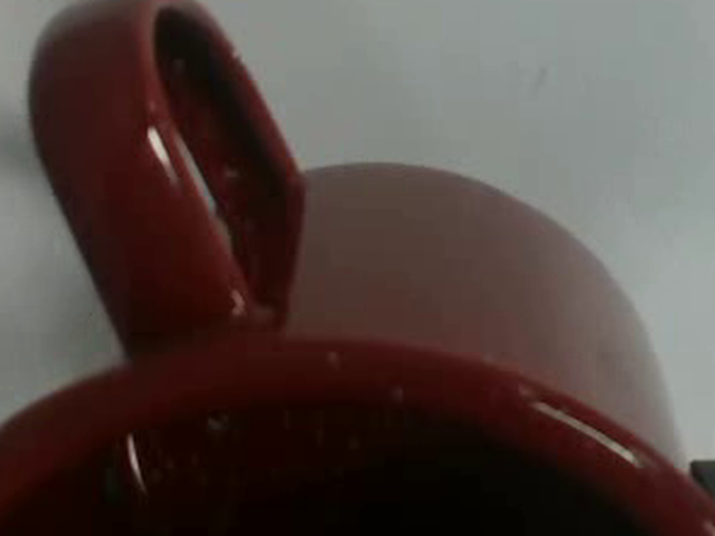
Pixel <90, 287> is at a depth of 25 centimeters.
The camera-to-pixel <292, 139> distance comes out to 25 centimeters.
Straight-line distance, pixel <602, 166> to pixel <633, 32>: 2 centimeters.
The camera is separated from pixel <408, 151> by 25 centimeters.
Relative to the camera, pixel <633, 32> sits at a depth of 24 centimeters.
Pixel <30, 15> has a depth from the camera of 25 centimeters.
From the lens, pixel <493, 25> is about 25 centimeters away.
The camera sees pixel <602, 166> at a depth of 25 centimeters.
